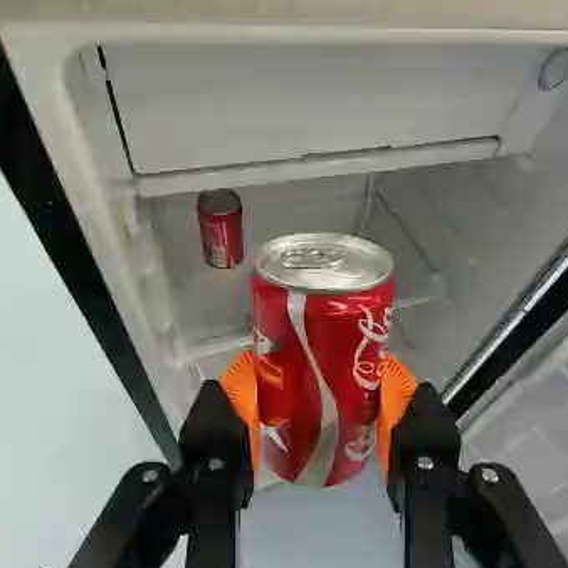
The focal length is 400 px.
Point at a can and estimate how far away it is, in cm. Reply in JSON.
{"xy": [320, 286], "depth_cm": 14.5}
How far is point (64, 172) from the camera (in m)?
0.185
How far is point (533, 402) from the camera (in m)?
0.446
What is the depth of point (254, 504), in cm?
69.5
